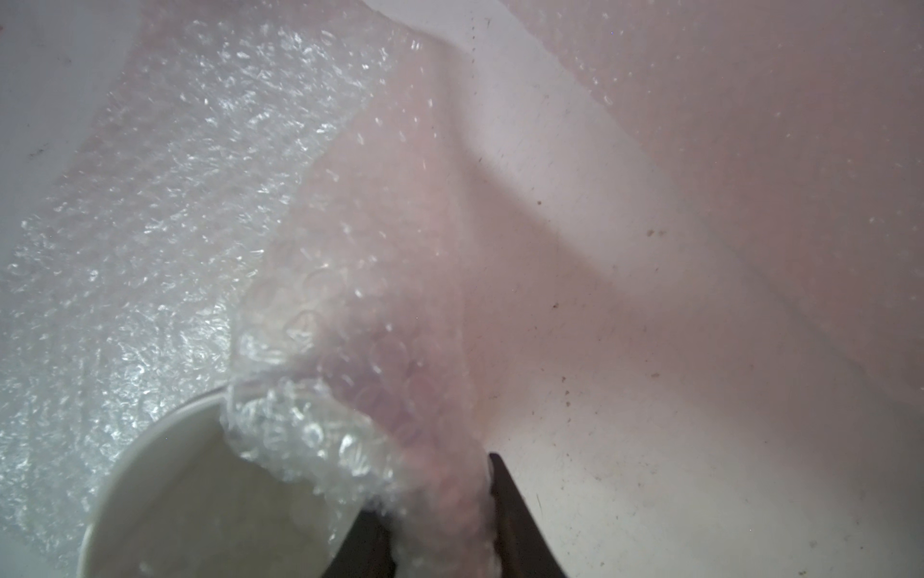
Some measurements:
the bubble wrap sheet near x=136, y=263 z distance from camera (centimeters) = 16
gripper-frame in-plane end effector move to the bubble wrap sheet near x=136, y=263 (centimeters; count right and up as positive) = (-15, +3)
